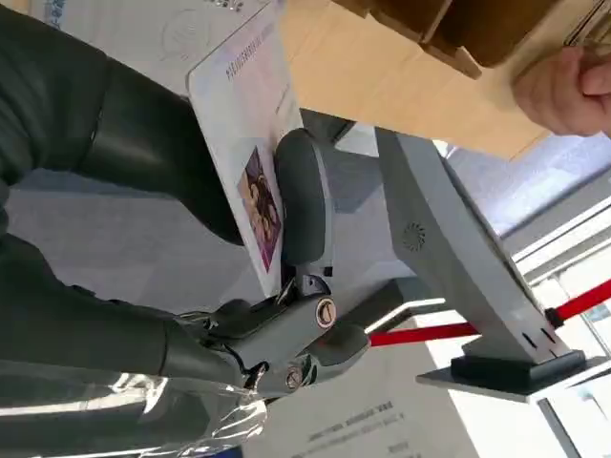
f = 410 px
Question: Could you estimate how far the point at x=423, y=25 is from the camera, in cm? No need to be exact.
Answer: About 17 centimeters.

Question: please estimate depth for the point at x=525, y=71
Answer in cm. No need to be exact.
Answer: About 40 centimeters.

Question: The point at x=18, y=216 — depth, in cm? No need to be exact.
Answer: About 129 centimeters.

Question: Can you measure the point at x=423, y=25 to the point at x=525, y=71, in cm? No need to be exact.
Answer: About 29 centimeters.

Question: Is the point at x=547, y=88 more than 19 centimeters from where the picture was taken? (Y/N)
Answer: Y.

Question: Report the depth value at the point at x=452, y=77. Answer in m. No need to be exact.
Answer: About 0.38 meters.

